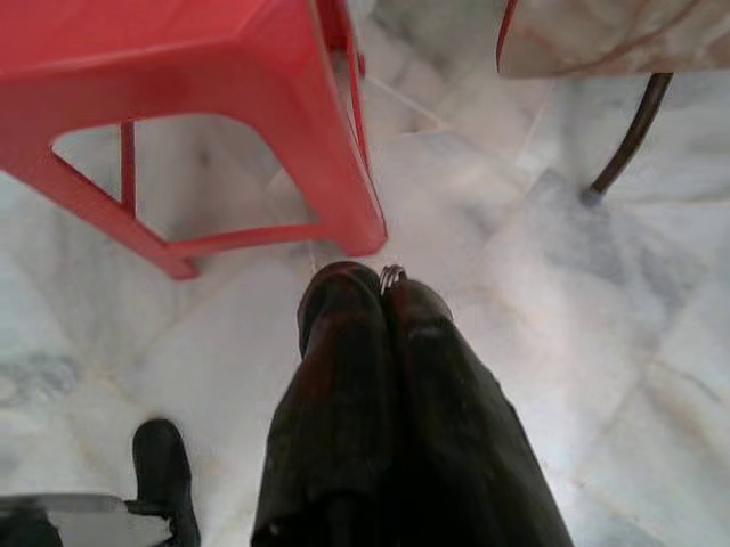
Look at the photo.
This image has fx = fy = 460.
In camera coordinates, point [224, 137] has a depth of 73.5 cm.
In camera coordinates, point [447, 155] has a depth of 70.1 cm.
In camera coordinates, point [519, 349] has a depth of 64.4 cm.
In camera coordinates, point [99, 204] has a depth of 43.2 cm.
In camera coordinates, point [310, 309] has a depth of 9.0 cm.
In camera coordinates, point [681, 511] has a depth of 59.2 cm.
